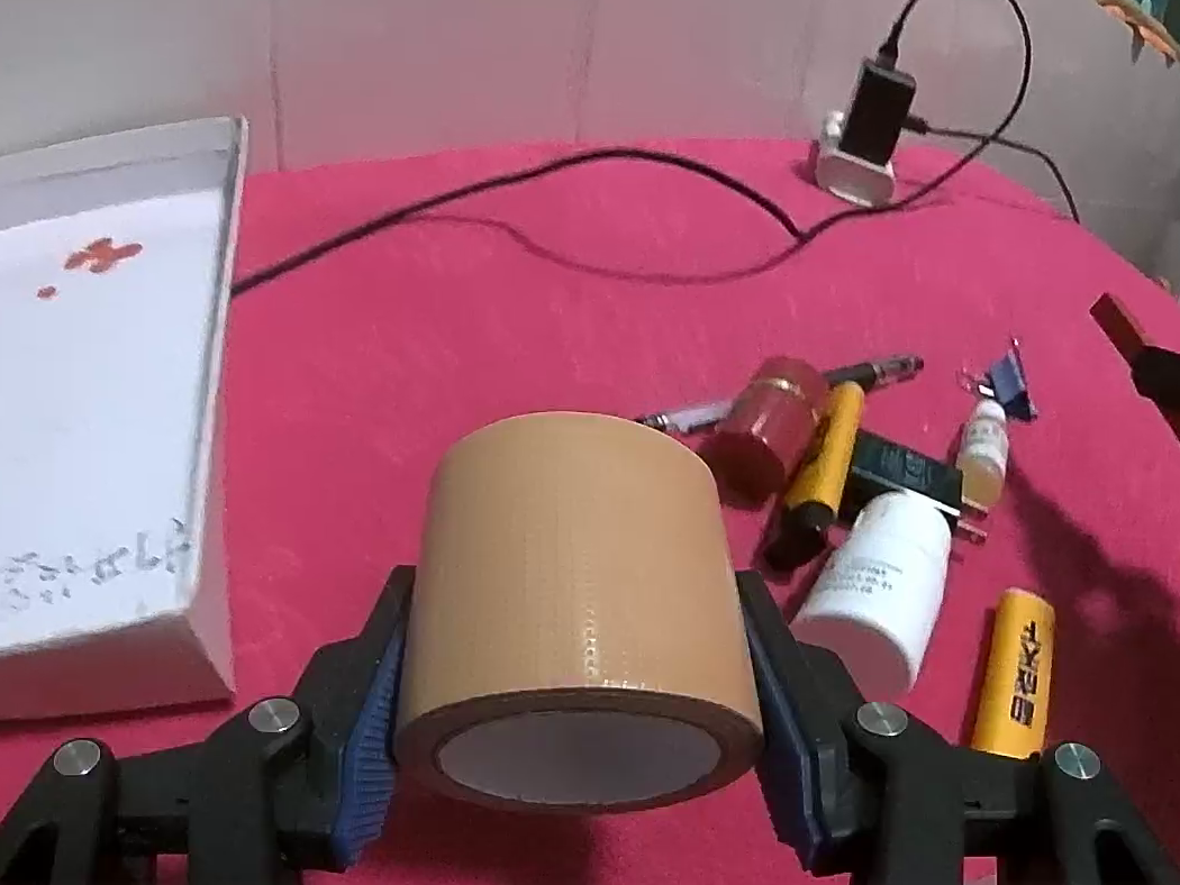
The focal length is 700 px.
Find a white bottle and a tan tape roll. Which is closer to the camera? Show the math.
White bottle: at (880, 585), depth ~ 15.8 cm
Tan tape roll: at (570, 573), depth ~ 8.4 cm
Depths: 8.4 < 15.8
Closer: tan tape roll
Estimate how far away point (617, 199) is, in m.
0.379
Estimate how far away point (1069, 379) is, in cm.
31.5
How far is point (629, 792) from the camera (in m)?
0.096
